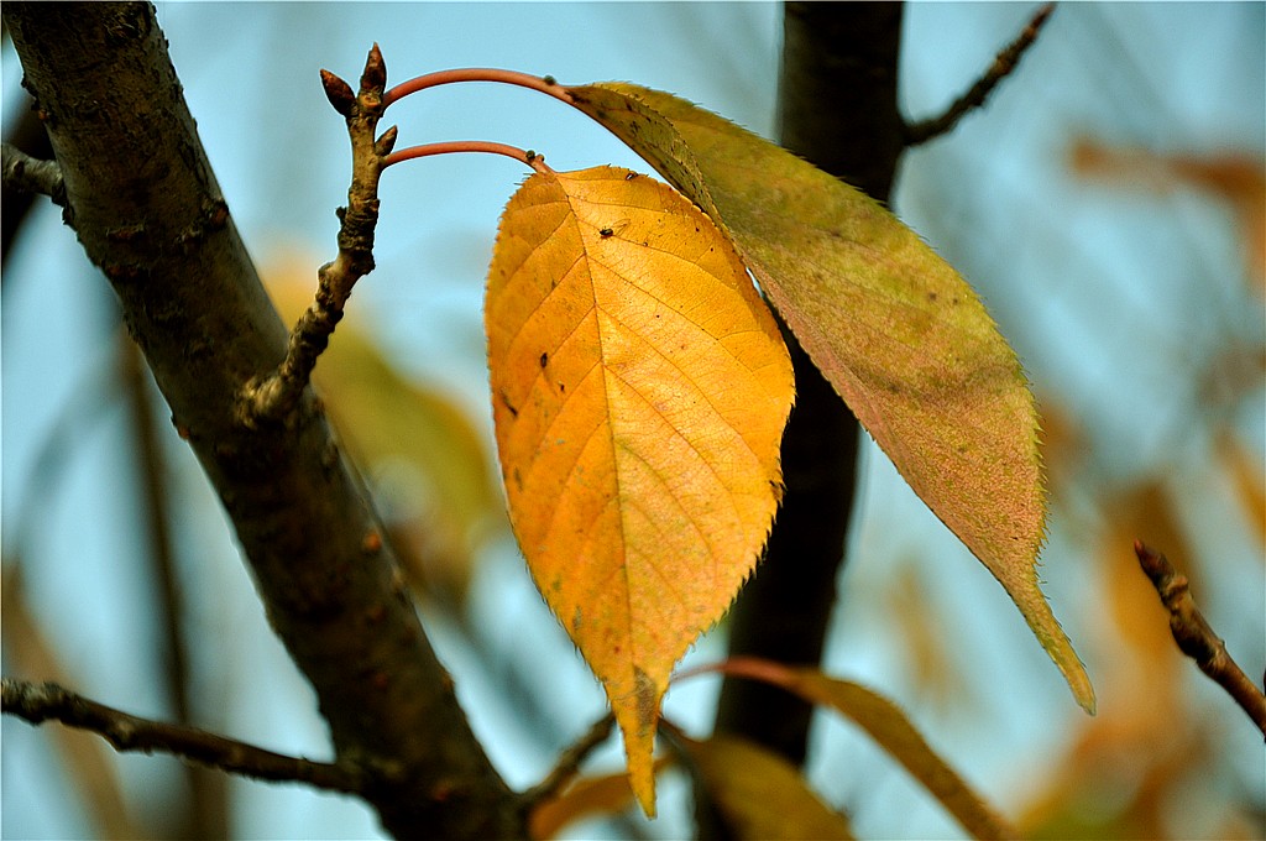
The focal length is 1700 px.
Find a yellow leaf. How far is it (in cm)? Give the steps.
Location: (631, 421)
Endpoints: (611, 167), (650, 810)
Span in the image = √((650 - 611)² + (810 - 167)²) = 644 px
True span ≈ 8.4 cm
Depth = focal length · true span / span in the image = 1700 · 8.4 / 644 = 22.2 cm
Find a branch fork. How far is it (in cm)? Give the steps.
Location: (351, 246)
Endpoints: (278, 421), (381, 52)
Span in the image = √((381 - 278)² + (421 - 52)²) = 383 px
True span ≈ 5.1 cm
Depth = focal length · true span / span in the image = 1700 · 5.1 / 383 = 22.6 cm
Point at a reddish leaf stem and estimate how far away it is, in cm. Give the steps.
Location: (479, 77)
Endpoints: (382, 98), (565, 88)
Span in the image = √((565 - 382)² + (98 - 88)²) = 183 px
True span ≈ 2.6 cm
Depth = focal length · true span / span in the image = 1700 · 2.6 / 183 = 24.2 cm
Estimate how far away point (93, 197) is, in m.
0.246
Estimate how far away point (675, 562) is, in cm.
21.0
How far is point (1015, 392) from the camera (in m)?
0.225
